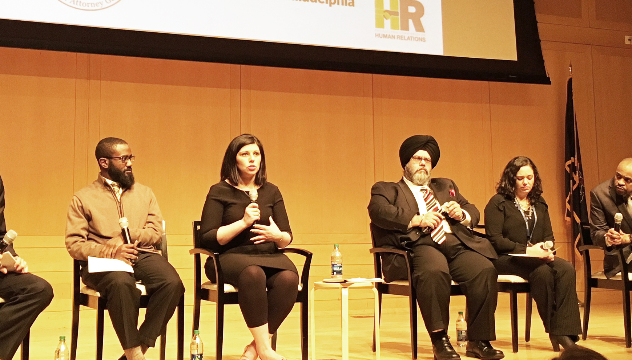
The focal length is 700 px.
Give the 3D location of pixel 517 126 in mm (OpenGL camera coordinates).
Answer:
(1882, 501, -6623)

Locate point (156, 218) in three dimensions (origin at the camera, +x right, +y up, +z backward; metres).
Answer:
(-0.79, -0.19, -3.45)

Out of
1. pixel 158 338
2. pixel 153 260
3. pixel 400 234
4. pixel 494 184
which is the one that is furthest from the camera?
pixel 494 184

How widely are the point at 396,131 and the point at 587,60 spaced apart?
2173 millimetres

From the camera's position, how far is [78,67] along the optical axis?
206 inches

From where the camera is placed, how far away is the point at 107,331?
185 inches

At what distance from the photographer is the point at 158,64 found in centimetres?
546

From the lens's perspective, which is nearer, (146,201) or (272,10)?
(146,201)

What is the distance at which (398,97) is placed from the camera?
20.5 ft

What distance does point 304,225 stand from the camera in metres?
5.85

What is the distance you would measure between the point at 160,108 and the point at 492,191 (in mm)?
3101

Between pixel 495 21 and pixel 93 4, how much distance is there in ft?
11.1

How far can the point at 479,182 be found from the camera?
21.1 feet

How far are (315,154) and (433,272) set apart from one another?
249 cm

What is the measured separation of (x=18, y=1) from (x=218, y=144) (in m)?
1.79

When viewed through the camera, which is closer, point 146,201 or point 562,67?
point 146,201

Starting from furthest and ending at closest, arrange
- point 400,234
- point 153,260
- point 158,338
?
point 158,338, point 400,234, point 153,260

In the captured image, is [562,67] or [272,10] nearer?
[272,10]

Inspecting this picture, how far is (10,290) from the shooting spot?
2.82 metres

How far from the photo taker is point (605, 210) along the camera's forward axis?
4351mm

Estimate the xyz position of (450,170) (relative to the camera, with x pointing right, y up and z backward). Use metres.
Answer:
(1.21, 0.08, -6.34)

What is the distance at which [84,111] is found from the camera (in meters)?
5.21

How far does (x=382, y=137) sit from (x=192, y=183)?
5.69 ft
